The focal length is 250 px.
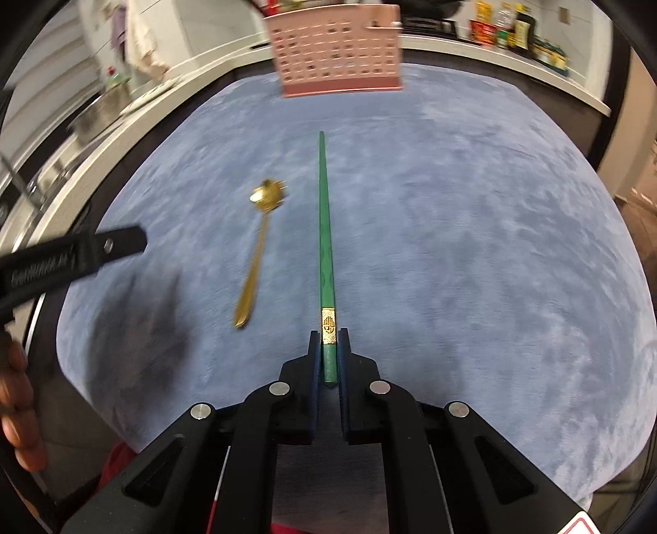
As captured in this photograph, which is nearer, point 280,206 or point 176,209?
point 280,206

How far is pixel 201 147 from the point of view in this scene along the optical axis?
0.911ft

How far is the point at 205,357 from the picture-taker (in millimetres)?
137

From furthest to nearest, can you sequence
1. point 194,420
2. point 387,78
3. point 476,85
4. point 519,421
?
point 476,85, point 387,78, point 519,421, point 194,420

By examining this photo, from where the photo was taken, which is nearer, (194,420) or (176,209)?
(194,420)

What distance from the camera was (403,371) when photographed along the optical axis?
0.390ft

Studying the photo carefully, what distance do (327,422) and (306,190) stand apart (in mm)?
164

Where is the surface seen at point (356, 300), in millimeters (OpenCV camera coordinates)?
(15, 14, 143)

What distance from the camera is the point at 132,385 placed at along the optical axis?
13.0 centimetres

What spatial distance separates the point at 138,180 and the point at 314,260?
0.326 metres

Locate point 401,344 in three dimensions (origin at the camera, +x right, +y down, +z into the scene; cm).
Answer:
(3.7, 3.6, 12.6)

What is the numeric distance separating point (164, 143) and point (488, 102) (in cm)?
53.9

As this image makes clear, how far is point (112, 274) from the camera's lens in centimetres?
18.9

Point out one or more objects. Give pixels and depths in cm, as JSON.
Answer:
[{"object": "green chopstick", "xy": [326, 230], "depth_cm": 16.5}, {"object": "gold flower-bowl spoon", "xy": [256, 254], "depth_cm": 16.9}]

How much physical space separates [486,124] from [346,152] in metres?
0.192

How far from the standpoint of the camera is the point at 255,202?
18.8cm

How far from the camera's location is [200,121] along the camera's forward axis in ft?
1.115

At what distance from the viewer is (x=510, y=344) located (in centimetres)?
11.3
